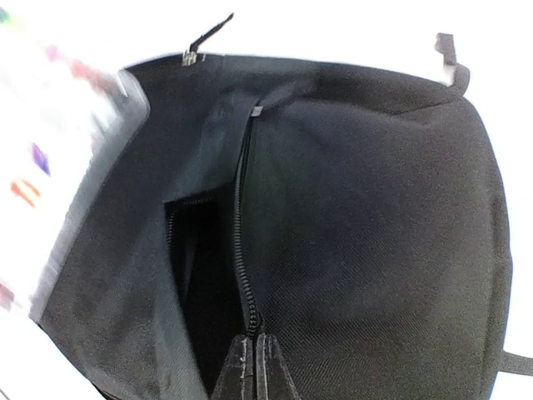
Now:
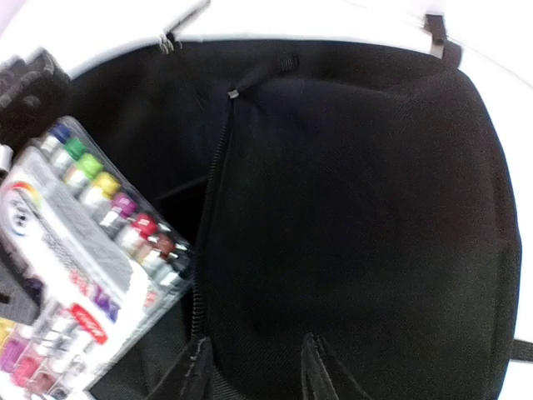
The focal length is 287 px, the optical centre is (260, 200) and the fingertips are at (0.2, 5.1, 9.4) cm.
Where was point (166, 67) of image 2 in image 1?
[188, 78]
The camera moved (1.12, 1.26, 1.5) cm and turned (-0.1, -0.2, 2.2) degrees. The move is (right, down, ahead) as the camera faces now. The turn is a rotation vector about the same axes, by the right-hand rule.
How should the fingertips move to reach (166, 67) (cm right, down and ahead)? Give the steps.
Match in image 1: (188, 78)
Lens distortion: too large to triangulate
Depth by eye ≈ 20.5 cm
Right of the camera ≈ -7.6 cm
Down from the camera ≈ -10.6 cm
From the fingertips = (right, down, depth) − fingertips = (-7.6, -10.6, 20.5) − (0.2, 5.1, 9.4) = (-7.8, -15.7, 11.1) cm
Between the fingers? no
